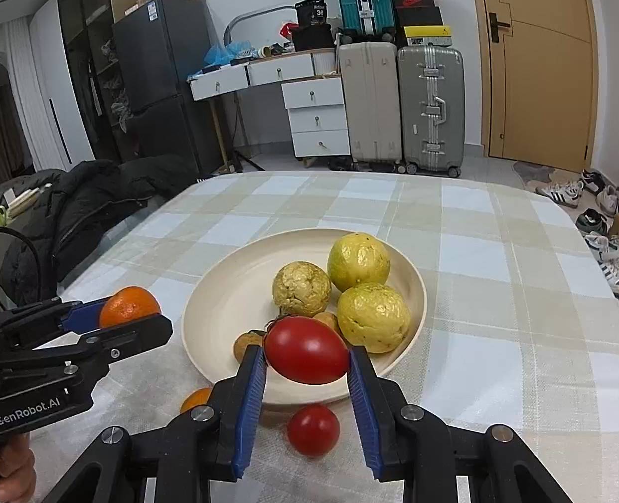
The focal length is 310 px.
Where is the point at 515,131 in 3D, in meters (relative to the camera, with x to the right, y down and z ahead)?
(1.495, -0.922, 1.749)

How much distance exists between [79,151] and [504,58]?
4207 mm

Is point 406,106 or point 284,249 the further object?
point 406,106

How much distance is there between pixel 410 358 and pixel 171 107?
7.882 ft

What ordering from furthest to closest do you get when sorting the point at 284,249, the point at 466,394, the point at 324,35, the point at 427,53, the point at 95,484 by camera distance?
the point at 324,35
the point at 427,53
the point at 284,249
the point at 466,394
the point at 95,484

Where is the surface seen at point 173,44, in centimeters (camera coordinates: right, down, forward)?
(-97.3, -155.1, 169.8)

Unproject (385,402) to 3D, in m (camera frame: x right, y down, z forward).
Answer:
(0.023, 0.044, 0.080)

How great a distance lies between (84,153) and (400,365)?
3.893 metres

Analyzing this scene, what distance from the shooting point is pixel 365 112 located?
5.270 feet

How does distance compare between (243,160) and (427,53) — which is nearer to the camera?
(427,53)

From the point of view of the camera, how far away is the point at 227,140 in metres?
2.401

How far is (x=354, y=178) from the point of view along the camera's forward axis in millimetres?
502

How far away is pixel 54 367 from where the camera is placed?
0.296ft

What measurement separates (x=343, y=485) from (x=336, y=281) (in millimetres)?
148

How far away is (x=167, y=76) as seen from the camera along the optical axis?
1.820m

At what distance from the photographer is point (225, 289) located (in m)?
0.282

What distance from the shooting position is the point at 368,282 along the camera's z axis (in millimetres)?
211

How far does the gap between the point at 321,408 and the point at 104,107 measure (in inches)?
134.78

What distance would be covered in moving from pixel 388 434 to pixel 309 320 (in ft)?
0.189

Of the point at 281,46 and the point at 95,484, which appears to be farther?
the point at 281,46

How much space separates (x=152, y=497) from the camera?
0.345 feet

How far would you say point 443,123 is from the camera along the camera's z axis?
145.5 cm

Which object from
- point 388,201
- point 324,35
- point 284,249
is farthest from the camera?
point 324,35
